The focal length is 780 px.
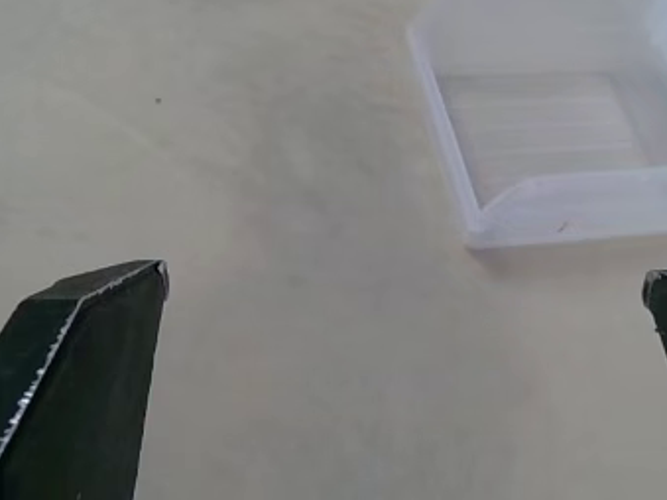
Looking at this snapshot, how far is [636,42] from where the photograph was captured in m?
0.334

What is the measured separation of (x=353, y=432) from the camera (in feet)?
0.760

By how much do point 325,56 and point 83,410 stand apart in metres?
0.262

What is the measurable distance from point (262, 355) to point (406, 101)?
12.5cm

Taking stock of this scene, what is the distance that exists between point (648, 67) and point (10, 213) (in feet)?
0.873

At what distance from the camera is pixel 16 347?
7.1 centimetres

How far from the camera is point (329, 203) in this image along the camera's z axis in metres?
0.277

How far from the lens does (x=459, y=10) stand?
1.007ft

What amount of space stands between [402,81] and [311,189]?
69mm

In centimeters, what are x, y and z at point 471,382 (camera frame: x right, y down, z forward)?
(4.3, 4.1, 24.4)

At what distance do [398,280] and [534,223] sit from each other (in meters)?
0.053

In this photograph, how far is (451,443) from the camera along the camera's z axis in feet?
0.763

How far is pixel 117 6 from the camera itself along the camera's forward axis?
0.318 meters

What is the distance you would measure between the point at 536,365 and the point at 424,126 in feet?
0.342

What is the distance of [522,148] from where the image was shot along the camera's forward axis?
30.0 centimetres

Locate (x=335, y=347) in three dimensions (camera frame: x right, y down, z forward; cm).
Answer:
(0.1, 3.1, 24.6)

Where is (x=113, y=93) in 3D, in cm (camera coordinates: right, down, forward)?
(-8.3, -5.9, 29.2)

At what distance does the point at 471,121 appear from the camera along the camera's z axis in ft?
1.003
